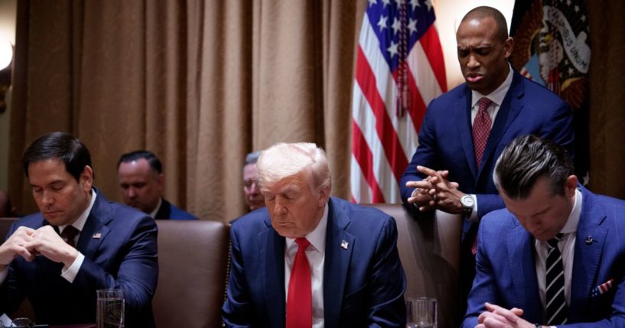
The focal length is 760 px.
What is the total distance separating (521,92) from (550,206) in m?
0.97

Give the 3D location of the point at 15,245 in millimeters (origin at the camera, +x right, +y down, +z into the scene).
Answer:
(-1070, 292, 2723)

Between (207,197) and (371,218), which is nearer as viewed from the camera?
(371,218)

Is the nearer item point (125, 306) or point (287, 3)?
point (125, 306)

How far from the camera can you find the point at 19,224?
3.25 metres

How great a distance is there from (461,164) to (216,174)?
235 cm

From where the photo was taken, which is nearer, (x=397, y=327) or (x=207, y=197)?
(x=397, y=327)

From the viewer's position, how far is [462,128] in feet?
10.7

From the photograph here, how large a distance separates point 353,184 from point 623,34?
1734 millimetres

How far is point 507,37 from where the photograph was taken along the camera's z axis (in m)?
3.28

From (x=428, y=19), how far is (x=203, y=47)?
5.40ft

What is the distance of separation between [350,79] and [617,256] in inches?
109

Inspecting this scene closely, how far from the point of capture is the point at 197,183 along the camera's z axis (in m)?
5.22

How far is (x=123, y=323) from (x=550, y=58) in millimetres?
2956

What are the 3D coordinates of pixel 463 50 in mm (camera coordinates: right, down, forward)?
(654, -494, 3277)

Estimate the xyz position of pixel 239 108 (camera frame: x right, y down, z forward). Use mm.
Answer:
(-488, -375, 5070)

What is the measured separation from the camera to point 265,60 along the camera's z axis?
4977mm

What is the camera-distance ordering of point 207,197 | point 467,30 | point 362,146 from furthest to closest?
point 207,197
point 362,146
point 467,30

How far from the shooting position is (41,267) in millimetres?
2979

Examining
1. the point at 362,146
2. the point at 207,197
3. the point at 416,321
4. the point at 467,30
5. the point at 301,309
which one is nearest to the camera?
the point at 416,321

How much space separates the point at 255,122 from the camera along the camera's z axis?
5.07 metres

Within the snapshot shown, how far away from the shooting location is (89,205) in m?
3.08

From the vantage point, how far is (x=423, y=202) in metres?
3.05
